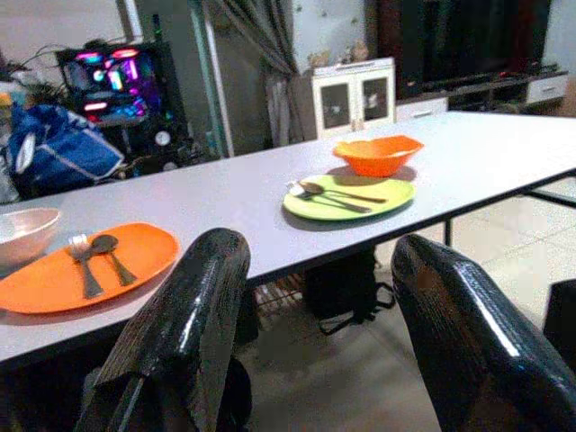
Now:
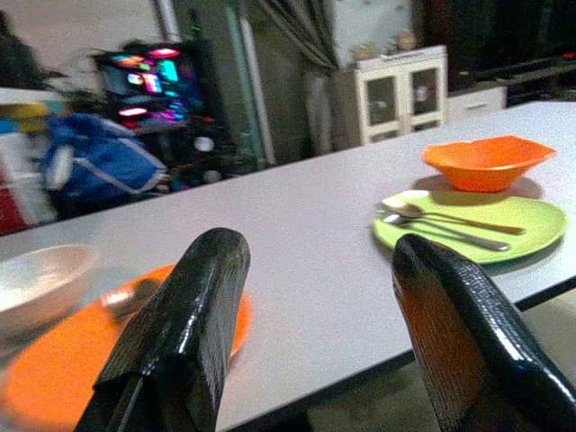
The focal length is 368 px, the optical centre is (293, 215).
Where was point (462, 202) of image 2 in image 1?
[355, 183]
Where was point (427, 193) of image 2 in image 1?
[332, 176]
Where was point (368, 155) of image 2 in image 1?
[303, 149]
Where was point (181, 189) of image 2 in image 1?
[137, 176]
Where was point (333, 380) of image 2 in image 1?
hidden
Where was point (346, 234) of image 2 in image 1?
[263, 205]
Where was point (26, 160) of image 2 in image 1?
out of view
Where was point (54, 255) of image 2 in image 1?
[23, 216]
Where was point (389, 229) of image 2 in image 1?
[294, 201]
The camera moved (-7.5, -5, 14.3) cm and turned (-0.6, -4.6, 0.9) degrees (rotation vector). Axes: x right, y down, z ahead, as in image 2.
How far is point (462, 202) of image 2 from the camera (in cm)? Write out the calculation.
Same point in image 1: (355, 183)
Lens distortion: small
With the camera's turn undone = (355, 183) rotated by (0.6, 4.6, -0.9) degrees = (385, 177)
Disparity in x = 385 − 462 = -77 px
Pixels from centre = 385 − 293 = 92 px
Depth = (focal length × move right − pixels from centre × move ahead) / disparity = (368 × (-7.5) − 92 × 14.3) / (-77) = (-2760 − 1315.6) / (-77) = -4075.6 / (-77) = 52.9 cm
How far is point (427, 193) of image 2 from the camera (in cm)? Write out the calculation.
Same point in image 1: (332, 176)
Lens distortion: small
With the camera's turn undone = (332, 176) rotated by (0.6, 4.6, -0.9) degrees = (362, 171)
Disparity in x = 362 − 427 = -65 px
Pixels from centre = 362 − 293 = 69 px
Depth = (focal length × move right − pixels from centre × move ahead) / disparity = (368 × (-7.5) − 69 × 14.3) / (-65) = (-2760 − 986.7) / (-65) = -3746.7 / (-65) = 57.6 cm
